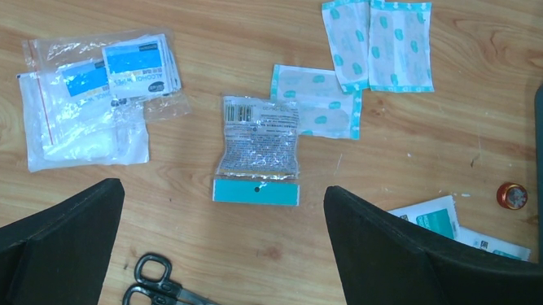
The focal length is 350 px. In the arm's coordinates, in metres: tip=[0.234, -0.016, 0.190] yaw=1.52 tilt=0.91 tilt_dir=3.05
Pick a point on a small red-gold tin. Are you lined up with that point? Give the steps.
Small red-gold tin: at (513, 196)
Where the gripper would land if lowered vertically: (213, 174)
Error right in the picture ≈ 0.289 m
Error up in the picture ≈ -0.016 m
Picture right, in the arm's axes = (cos(yaw), sin(yaw)) = (cos(1.52), sin(1.52)) = (0.051, 0.999)
Picture up, in the arm's axes = (-sin(yaw), cos(yaw)) = (-0.999, 0.051)
Move = error right * picture right + error up * picture up = 0.289 * (0.051, 0.999) + (-0.016) * (-0.999, 0.051) = (0.031, 0.288) m
New position = tip + move = (0.234, -0.016) + (0.031, 0.288) = (0.265, 0.272) m
Length of the move = sqrt(0.031^2 + 0.288^2) = 0.290 m
Lined up (within 0.02 m)? 0.290 >= 0.02, so no
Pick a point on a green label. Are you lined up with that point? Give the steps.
Green label: at (434, 220)
Where the gripper would land if lowered vertically: (213, 174)
Error right in the picture ≈ 0.211 m
Error up in the picture ≈ -0.040 m
Picture right, in the arm's axes = (cos(yaw), sin(yaw)) = (cos(1.52), sin(1.52)) = (0.051, 0.999)
Picture up, in the arm's axes = (-sin(yaw), cos(yaw)) = (-0.999, 0.051)
Move = error right * picture right + error up * picture up = 0.211 * (0.051, 0.999) + (-0.040) * (-0.999, 0.051) = (0.051, 0.209) m
New position = tip + move = (0.234, -0.016) + (0.051, 0.209) = (0.285, 0.193) m
Length of the move = sqrt(0.051^2 + 0.209^2) = 0.215 m
Lined up (within 0.02 m)? 0.215 >= 0.02, so no
